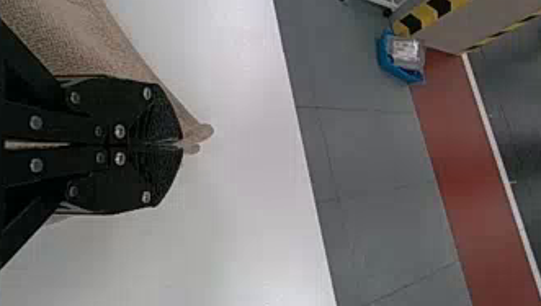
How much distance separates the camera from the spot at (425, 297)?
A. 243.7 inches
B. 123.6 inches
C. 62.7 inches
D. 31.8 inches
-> C. 62.7 inches
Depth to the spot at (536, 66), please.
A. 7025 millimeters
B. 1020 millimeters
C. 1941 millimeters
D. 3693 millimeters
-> D. 3693 millimeters
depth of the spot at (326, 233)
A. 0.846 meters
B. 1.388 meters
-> B. 1.388 meters
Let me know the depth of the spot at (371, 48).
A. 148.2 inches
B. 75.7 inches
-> B. 75.7 inches
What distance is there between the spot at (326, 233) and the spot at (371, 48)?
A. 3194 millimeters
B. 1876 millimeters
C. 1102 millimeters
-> C. 1102 millimeters
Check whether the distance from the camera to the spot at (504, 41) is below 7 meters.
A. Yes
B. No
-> A. Yes
